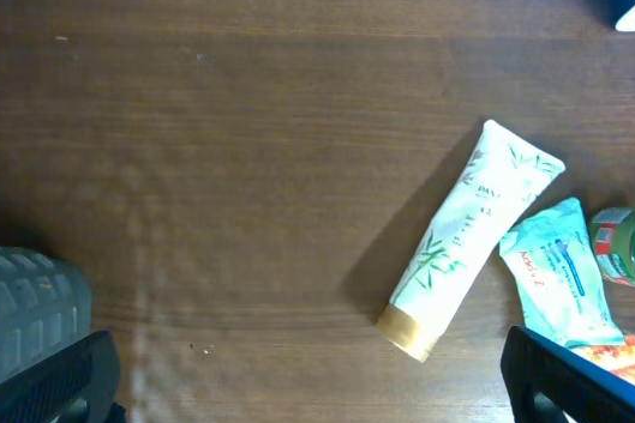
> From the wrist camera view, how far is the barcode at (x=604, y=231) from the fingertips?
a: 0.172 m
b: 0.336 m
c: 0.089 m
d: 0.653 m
b
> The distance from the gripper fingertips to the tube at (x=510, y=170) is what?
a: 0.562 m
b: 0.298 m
b
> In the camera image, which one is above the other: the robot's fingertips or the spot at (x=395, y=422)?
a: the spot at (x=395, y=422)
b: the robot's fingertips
b
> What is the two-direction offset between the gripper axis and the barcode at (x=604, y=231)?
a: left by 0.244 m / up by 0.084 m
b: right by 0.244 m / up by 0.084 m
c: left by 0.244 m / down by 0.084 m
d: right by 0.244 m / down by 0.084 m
d
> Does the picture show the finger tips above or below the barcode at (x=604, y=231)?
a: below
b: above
a
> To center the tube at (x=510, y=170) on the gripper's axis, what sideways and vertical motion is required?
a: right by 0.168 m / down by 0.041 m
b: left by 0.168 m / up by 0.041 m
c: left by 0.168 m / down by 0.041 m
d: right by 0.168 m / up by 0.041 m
a
